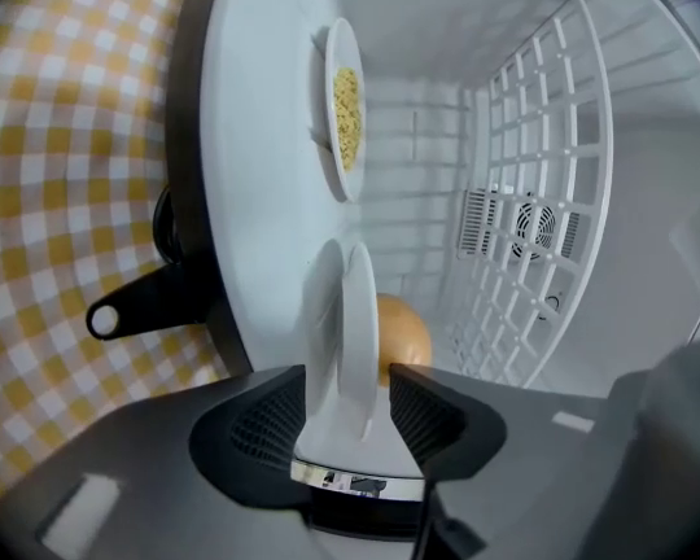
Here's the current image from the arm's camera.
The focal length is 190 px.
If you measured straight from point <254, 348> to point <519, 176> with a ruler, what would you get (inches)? around 9.0 inches
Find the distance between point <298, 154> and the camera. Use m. around 0.092 metres
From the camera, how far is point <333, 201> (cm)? around 15.2 centimetres
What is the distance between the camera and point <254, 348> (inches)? around 3.2 inches
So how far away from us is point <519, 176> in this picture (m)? around 0.123 metres
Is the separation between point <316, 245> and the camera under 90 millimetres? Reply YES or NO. NO
